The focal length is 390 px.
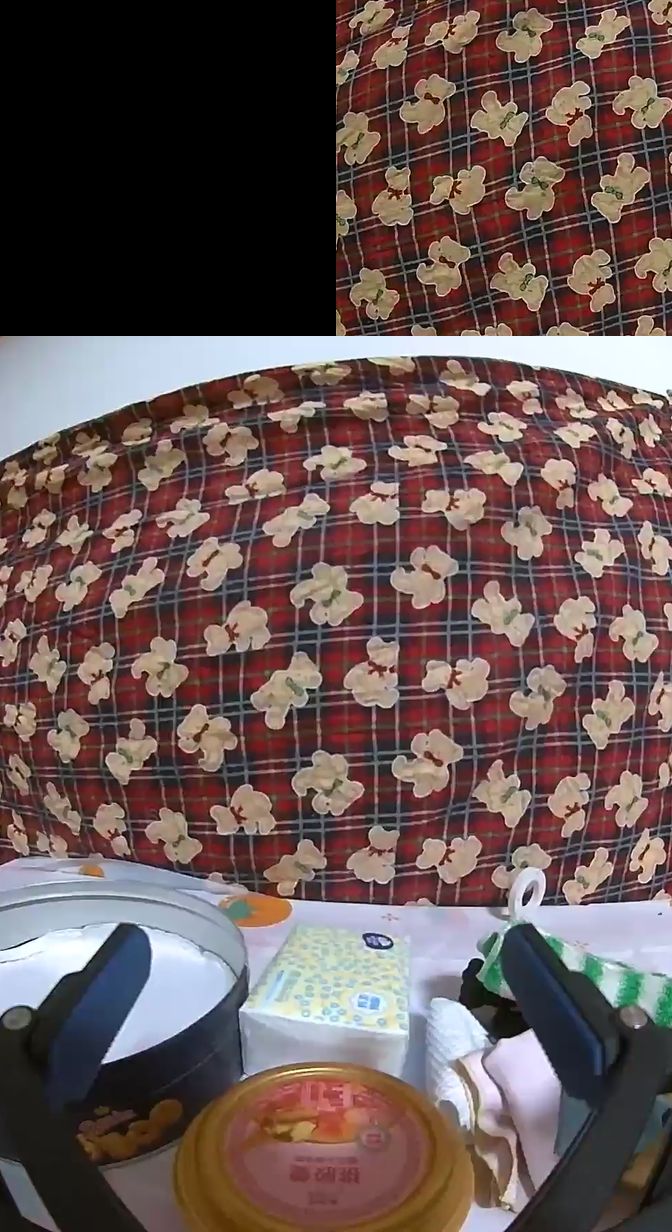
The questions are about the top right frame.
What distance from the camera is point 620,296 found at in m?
0.452

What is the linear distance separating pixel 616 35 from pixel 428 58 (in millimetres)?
245

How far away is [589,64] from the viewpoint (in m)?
0.478

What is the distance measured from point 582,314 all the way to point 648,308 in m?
0.088

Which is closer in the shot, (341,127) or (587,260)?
(587,260)

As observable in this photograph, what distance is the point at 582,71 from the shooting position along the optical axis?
478 mm

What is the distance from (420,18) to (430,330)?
426mm

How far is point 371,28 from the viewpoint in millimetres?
551

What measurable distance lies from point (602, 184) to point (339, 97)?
1.250 feet

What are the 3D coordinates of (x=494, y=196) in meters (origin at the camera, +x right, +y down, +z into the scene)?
(-0.012, 0.033, 0.467)

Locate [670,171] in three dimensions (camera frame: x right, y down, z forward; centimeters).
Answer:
(20.6, -0.1, 45.7)

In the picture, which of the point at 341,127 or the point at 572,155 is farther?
the point at 341,127

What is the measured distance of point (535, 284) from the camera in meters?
0.464

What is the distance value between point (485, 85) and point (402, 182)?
162 millimetres

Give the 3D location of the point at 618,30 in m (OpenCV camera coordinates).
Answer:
(0.141, -0.189, 0.483)

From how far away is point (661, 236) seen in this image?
0.454 meters

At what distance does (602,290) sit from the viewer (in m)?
0.454

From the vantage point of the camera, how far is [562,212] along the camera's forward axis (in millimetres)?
467

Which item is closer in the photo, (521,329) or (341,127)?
(521,329)

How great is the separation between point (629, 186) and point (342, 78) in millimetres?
429

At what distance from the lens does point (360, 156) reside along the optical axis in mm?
502
